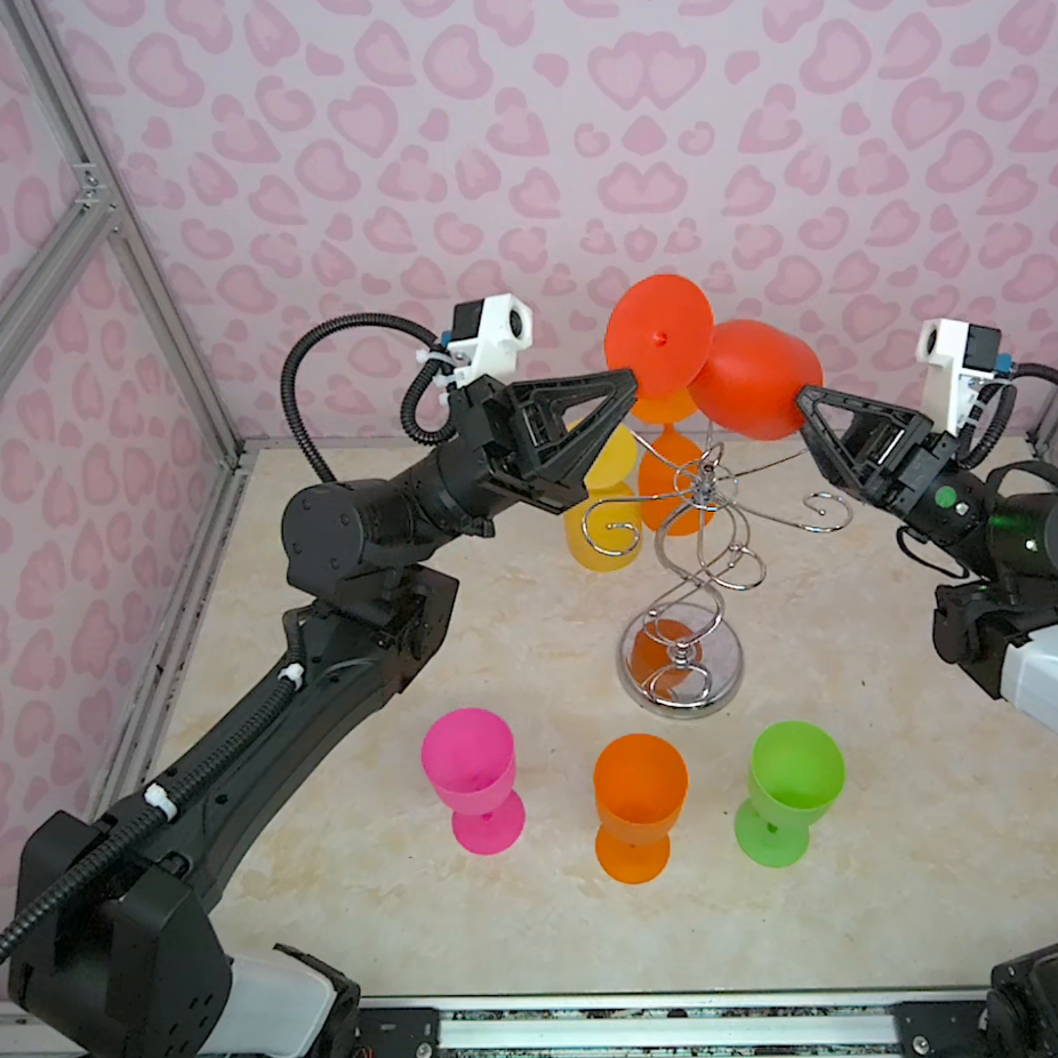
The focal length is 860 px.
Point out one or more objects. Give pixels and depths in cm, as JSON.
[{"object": "green wine glass", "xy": [799, 775], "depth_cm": 80.7}, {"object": "pink wine glass", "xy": [469, 755], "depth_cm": 79.2}, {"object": "chrome wire glass rack", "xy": [681, 658], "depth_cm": 98.4}]
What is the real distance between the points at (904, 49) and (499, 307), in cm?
59.5
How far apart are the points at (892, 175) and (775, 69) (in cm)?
19.0
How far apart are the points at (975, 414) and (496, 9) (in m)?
0.61
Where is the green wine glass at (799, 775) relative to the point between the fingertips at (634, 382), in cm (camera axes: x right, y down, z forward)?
16.9, 32.7, 28.6
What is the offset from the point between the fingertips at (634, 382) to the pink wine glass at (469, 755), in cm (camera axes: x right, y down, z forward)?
-14.0, 30.5, 27.2
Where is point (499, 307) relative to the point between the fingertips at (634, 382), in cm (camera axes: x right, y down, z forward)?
-8.7, -5.5, 4.1
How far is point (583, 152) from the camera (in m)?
0.95
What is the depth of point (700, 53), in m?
0.88
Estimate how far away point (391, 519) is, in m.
0.51
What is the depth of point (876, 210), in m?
1.00
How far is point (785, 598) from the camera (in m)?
1.05
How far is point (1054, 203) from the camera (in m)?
0.99
